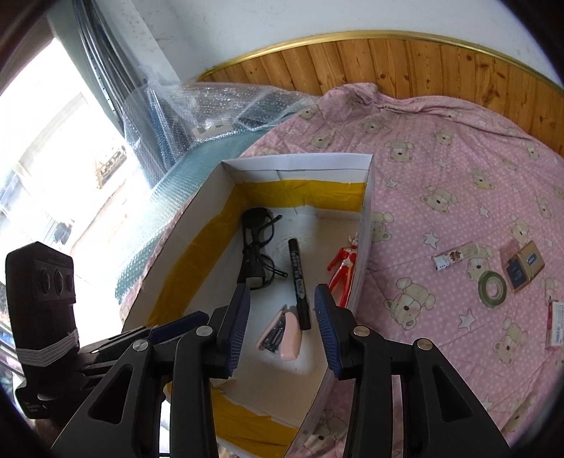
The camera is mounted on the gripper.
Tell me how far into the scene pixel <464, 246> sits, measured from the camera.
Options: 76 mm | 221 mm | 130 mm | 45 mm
221 mm

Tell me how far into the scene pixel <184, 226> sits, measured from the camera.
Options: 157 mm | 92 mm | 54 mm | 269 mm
269 mm

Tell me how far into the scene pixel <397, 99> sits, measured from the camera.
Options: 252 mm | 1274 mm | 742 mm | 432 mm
432 mm

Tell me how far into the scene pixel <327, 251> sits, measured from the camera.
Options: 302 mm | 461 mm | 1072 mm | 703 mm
302 mm

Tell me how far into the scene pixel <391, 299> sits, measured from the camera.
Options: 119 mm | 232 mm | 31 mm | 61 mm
232 mm

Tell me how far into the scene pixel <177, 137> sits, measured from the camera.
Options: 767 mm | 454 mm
767 mm

